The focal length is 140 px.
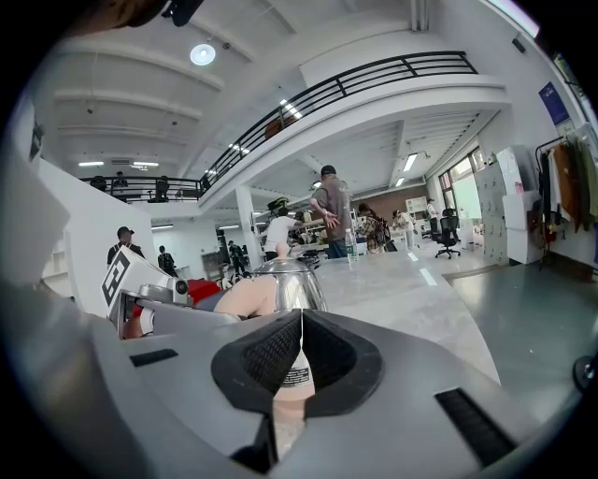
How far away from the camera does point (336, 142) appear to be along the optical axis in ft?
7.966

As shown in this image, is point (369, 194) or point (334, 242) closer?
point (334, 242)

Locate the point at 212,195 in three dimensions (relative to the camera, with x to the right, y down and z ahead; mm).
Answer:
(-2459, -1251, 3473)

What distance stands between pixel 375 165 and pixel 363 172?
0.489m

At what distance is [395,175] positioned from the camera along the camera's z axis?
420.2cm

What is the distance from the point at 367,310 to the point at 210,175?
5.306 m

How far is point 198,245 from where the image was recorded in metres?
4.664

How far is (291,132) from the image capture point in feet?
6.414

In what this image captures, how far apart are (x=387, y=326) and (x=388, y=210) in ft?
19.669

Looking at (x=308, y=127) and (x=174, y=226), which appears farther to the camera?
(x=174, y=226)

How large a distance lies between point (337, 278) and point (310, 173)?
11.266 feet

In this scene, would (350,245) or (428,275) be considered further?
(350,245)

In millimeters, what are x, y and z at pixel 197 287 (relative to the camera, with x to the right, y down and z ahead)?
(-853, 395, 985)

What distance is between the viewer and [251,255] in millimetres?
3096

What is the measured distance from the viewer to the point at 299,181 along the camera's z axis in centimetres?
388.2

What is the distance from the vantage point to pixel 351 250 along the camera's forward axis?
3.060 ft

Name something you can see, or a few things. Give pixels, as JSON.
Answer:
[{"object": "kettle", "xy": [285, 282]}]

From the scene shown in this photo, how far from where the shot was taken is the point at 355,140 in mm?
2391
